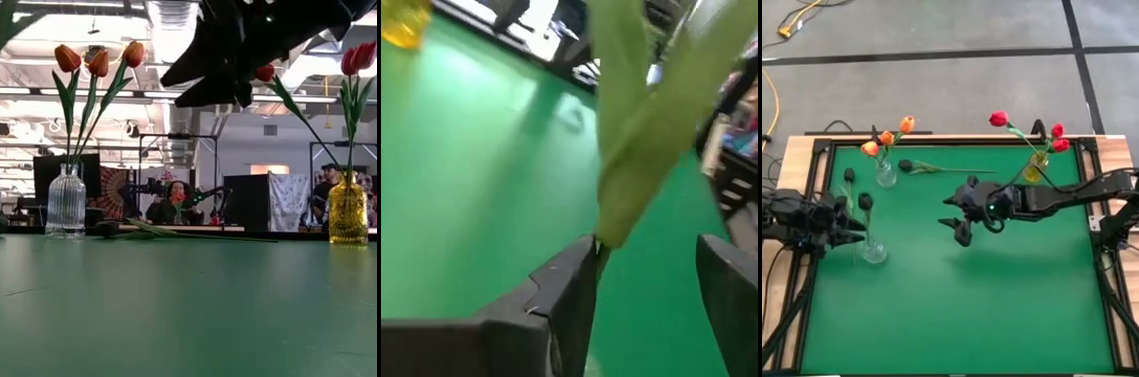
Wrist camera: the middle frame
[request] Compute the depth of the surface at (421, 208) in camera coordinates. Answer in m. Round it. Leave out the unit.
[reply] 0.35
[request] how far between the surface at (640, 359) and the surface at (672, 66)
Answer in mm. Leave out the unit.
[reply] 302
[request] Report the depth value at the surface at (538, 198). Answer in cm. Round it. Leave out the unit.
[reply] 43
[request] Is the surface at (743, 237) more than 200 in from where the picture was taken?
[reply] Nope.
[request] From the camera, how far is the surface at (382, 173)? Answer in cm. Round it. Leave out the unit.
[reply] 36
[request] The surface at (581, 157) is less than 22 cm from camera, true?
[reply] Nope.
